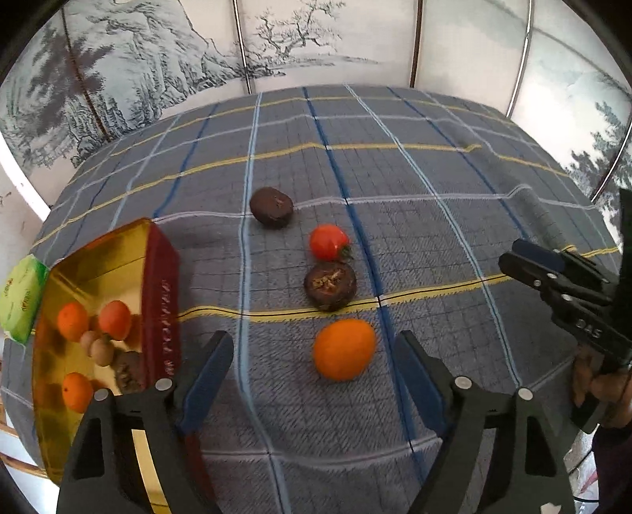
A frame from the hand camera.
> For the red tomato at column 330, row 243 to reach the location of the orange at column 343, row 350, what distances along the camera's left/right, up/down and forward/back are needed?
Right 5mm / down 64mm / back 47mm.
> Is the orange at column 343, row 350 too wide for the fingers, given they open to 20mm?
Yes.
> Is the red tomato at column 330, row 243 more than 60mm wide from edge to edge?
No.
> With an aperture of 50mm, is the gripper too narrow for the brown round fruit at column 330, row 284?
No.
